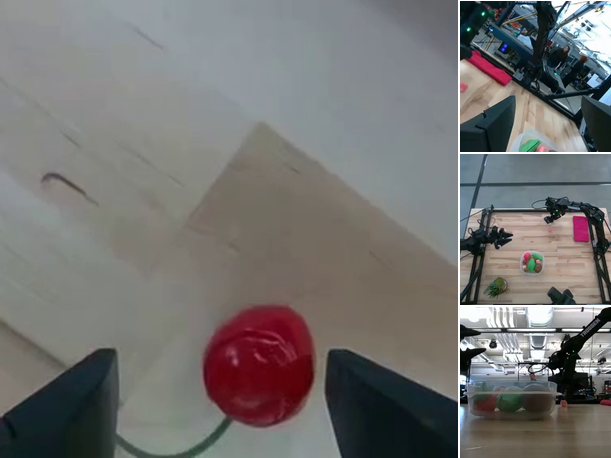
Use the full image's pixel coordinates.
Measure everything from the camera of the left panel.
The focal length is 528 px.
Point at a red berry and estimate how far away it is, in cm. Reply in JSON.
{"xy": [256, 365], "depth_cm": 10.8}
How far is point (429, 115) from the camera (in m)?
0.110
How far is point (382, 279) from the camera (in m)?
0.119
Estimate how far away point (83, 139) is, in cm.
12.0
